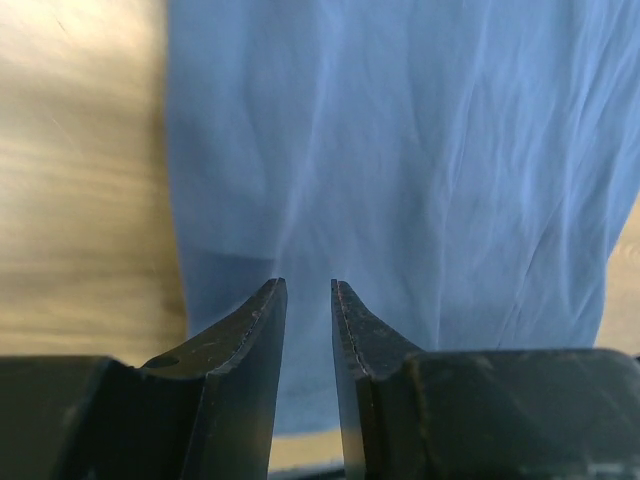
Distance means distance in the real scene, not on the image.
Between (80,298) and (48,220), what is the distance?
0.106 ft

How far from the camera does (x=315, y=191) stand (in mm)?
175

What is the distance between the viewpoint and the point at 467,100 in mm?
196

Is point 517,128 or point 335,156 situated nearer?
point 335,156

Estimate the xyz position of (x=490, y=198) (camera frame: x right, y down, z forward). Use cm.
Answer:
(9.9, -2.8, 23.1)

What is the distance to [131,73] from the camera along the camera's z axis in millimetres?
129

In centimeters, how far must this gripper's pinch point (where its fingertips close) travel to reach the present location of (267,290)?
2.4

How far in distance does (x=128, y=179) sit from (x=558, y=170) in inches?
9.85

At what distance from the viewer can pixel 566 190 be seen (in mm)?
266

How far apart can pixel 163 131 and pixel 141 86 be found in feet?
0.052

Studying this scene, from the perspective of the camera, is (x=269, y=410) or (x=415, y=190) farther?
(x=415, y=190)

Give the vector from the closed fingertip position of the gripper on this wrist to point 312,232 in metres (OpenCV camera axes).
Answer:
(0.001, -0.022, 0.034)

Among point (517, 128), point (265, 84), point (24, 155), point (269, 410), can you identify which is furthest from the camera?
point (517, 128)

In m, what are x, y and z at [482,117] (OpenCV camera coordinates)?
(0.084, -0.068, 0.205)

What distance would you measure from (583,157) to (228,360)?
28.0 cm

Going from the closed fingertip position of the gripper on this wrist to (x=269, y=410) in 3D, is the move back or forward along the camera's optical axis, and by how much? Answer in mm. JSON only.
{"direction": "back", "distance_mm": 47}

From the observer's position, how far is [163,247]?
0.511 feet

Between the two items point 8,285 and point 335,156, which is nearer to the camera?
point 8,285

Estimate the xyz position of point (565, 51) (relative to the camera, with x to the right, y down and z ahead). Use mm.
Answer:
(135, -108, 216)

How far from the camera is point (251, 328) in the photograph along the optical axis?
95 millimetres

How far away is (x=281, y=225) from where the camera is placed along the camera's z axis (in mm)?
174

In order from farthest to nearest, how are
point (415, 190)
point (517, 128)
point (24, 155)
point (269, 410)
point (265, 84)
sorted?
point (517, 128) > point (415, 190) > point (265, 84) > point (24, 155) > point (269, 410)

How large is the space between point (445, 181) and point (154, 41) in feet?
0.484

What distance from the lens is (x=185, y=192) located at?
15.2 centimetres

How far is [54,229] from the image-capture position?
136mm

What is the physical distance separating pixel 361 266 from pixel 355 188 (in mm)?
43

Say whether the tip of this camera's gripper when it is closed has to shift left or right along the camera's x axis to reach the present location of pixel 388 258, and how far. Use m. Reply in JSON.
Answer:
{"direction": "right", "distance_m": 0.041}
